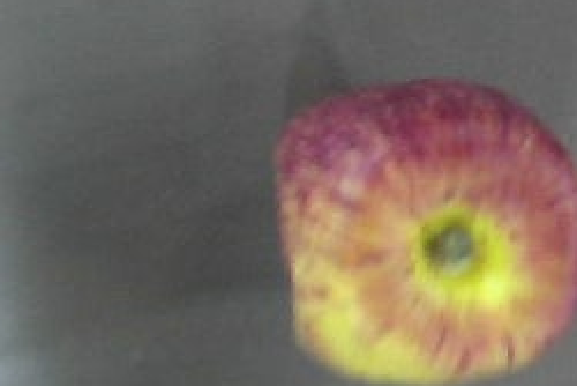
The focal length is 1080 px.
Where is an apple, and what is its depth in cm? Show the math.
Position in the image: (432, 202)
Edges: (413, 81), (459, 382)
Size in the image = sqrt((459 - 413)^2 + (382 - 81)^2) = 304 px
True size ≈ 6.7 cm
Distance = focal length * true size / size in the image = 1080 * 6.7 / 304 = 23.8 cm
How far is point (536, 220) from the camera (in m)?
0.227
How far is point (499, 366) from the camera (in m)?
0.231
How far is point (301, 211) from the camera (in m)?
0.239
